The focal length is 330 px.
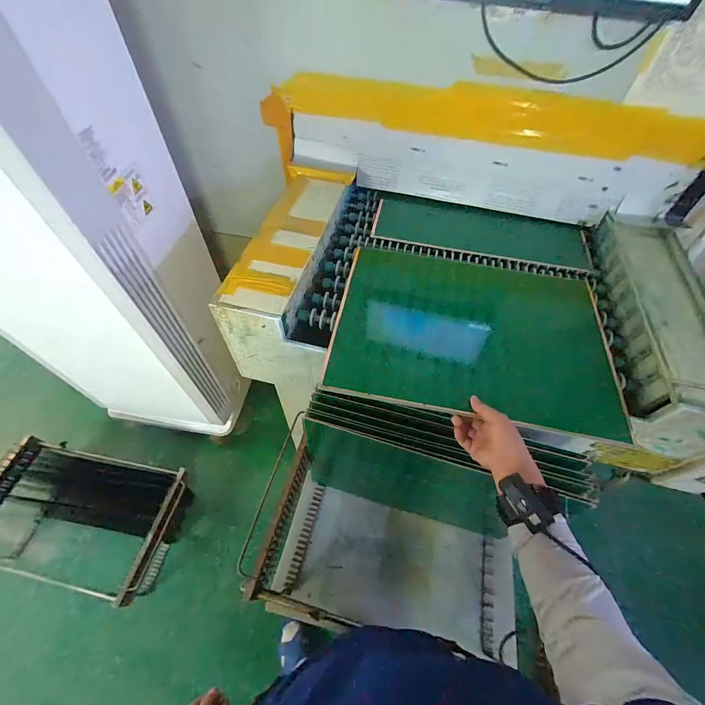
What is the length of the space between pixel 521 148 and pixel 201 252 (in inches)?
39.34

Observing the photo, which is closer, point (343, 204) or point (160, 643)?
point (343, 204)

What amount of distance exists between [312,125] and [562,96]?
0.620 m

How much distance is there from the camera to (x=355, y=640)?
0.592 metres

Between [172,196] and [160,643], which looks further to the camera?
[160,643]

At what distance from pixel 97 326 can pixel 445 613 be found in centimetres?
163.7

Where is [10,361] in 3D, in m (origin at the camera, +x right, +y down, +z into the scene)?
(-1.930, 0.052, 1.862)

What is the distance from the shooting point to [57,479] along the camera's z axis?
4.708 feet

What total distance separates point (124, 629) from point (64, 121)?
1.612 meters

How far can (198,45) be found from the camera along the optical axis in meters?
0.840

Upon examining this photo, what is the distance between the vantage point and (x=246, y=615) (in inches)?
49.44

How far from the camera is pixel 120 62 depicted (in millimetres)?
686

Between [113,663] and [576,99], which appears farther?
[113,663]

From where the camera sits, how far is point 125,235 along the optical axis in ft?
2.508

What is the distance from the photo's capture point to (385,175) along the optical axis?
3.242ft

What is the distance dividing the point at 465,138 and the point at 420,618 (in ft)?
4.033

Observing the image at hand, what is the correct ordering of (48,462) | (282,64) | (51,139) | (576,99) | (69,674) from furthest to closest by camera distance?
(48,462)
(69,674)
(282,64)
(576,99)
(51,139)

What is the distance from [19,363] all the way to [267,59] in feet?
6.923

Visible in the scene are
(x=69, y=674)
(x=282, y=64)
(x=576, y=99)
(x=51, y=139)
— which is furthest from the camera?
(x=69, y=674)

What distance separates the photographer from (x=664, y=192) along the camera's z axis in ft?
2.915

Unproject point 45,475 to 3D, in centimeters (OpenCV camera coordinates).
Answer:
(-129.5, 51.7, 139.1)

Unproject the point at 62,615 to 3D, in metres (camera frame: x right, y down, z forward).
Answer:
(-1.092, 0.991, 1.243)

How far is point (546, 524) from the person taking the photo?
1.391 ft
